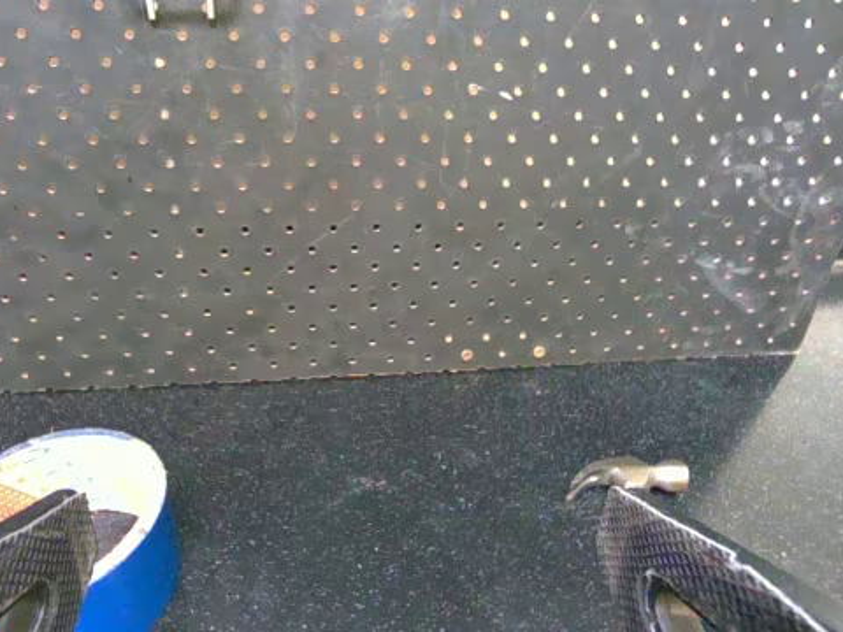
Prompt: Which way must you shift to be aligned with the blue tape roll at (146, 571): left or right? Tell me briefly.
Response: Left, I think.

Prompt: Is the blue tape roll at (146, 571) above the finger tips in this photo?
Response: No.

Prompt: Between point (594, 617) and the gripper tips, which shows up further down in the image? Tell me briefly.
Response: In the image, point (594, 617) appears further down.

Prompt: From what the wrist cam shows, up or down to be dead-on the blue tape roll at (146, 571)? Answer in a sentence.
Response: Nudge it down.

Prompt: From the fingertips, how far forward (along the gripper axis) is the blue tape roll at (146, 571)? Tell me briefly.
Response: 8 cm in the pointing direction.

